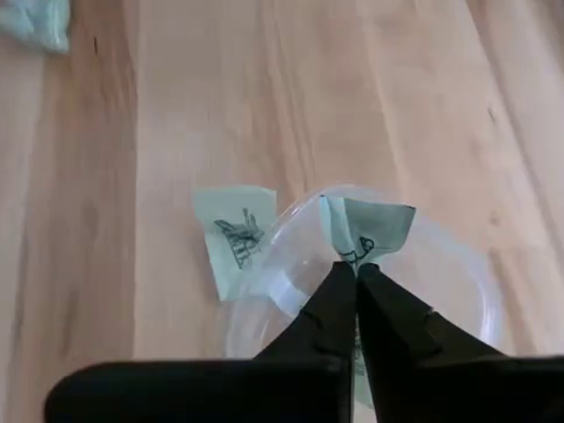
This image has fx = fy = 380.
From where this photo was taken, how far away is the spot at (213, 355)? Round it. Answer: 17 cm
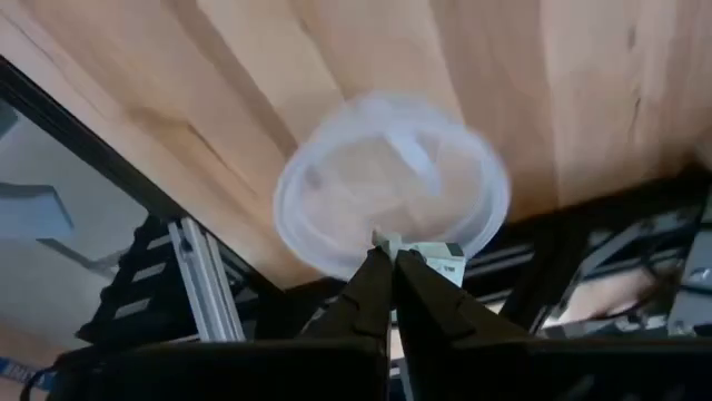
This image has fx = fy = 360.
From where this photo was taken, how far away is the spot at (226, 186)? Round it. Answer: 22 cm
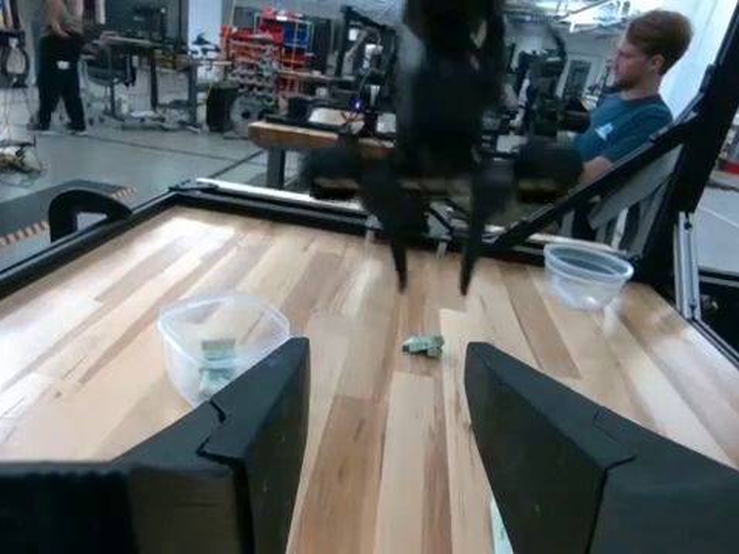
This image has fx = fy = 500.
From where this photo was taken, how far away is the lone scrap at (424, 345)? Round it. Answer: 48 cm
